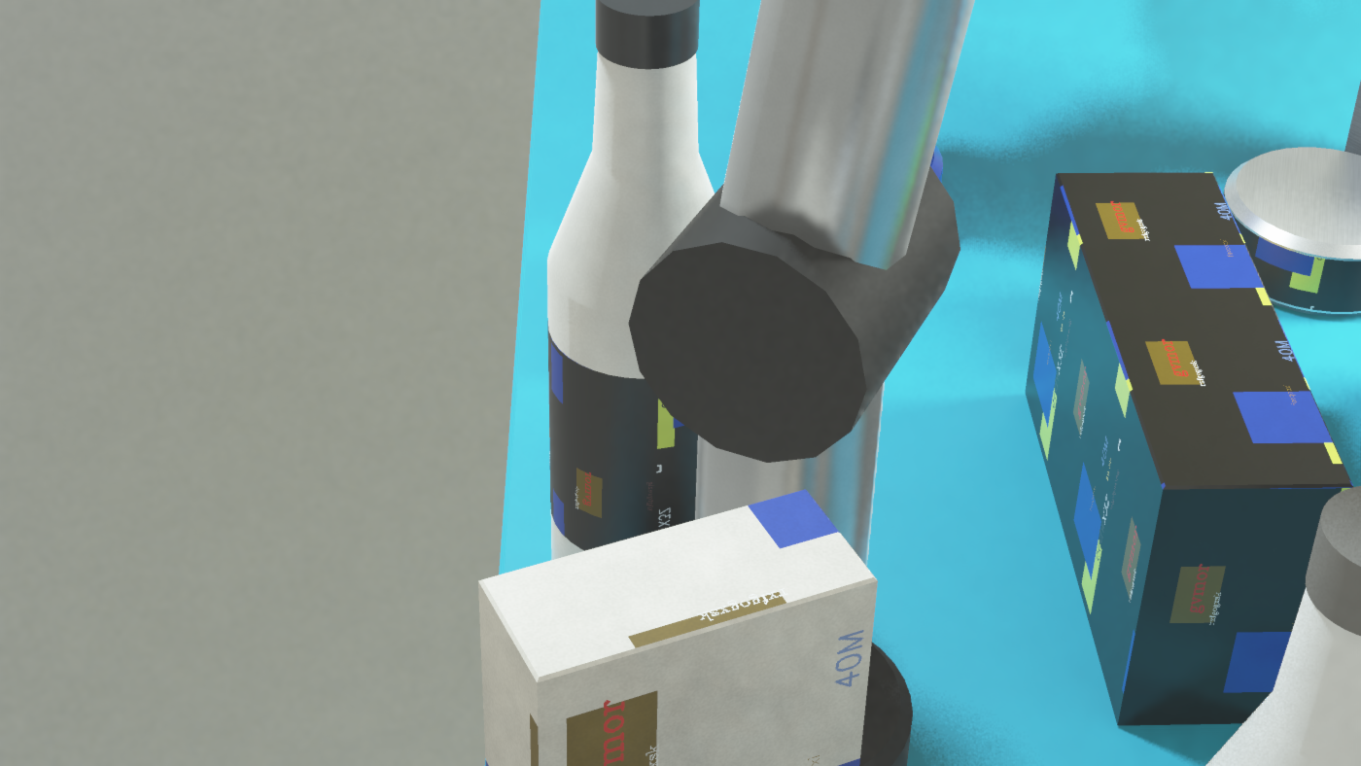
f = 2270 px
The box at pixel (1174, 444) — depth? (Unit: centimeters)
I'd estimate 70 centimetres.

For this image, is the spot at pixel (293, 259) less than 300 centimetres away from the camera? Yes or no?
Yes.

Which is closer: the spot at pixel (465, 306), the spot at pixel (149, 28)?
It's the spot at pixel (465, 306).

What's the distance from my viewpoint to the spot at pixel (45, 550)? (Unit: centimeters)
The spot at pixel (45, 550) sits about 217 centimetres away.

